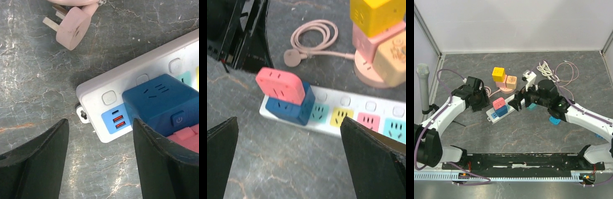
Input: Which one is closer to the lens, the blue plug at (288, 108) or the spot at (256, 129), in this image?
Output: blue plug at (288, 108)
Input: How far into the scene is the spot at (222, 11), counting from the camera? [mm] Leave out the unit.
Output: 208
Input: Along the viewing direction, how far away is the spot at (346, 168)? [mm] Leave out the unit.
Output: 311
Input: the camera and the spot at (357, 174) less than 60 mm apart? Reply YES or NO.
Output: NO.
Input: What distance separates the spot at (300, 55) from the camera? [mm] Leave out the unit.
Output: 385
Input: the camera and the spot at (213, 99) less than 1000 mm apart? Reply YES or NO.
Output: YES.
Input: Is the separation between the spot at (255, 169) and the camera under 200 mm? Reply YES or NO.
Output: NO.
